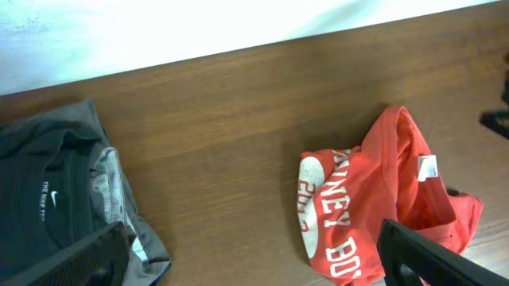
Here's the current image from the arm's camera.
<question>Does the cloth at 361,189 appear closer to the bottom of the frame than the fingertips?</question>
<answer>No.</answer>
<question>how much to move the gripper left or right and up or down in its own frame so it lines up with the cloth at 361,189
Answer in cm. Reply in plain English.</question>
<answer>In the gripper's frame, pointing the fingers straight at the cloth at 361,189 calls for a shift of 15.1 centimeters to the right and 14.8 centimeters down.</answer>
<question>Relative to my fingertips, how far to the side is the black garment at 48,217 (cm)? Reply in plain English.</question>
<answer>The side-to-side move that centers the gripper on the black garment at 48,217 is 23.0 centimeters to the left.</answer>
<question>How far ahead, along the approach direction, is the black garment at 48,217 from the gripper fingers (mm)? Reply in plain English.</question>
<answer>Looking down the gripper's axis, the fingertips are behind the black garment at 48,217 by 149 millimeters.</answer>
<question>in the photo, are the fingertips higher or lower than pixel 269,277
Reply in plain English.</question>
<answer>The fingertips are higher in the photo.</answer>
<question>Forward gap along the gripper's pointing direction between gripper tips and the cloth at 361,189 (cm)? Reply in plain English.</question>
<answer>In the pointing direction, the distance still to close between the jaws and the cloth at 361,189 is 22.9 centimeters.</answer>
